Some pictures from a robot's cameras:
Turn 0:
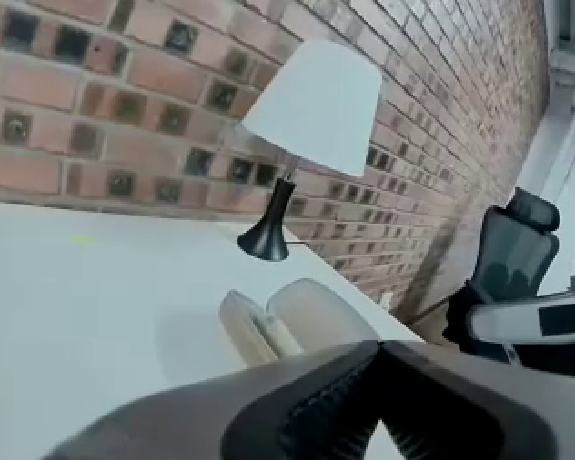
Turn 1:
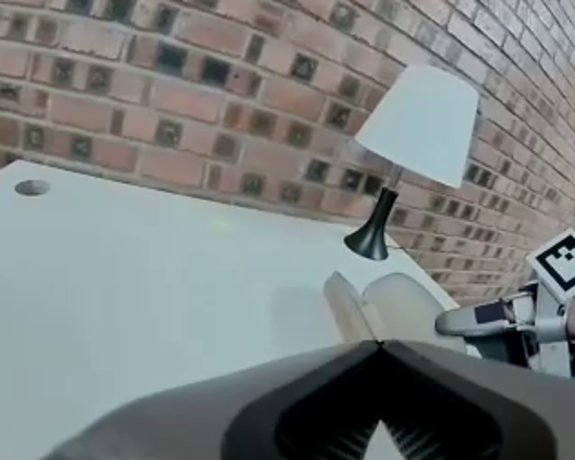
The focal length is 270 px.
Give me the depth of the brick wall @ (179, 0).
370 mm
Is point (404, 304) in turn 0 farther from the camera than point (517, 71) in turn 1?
yep
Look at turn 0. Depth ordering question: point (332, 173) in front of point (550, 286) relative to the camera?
yep
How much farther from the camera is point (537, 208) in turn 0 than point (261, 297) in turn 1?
624 mm
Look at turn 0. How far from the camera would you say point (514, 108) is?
1222 mm
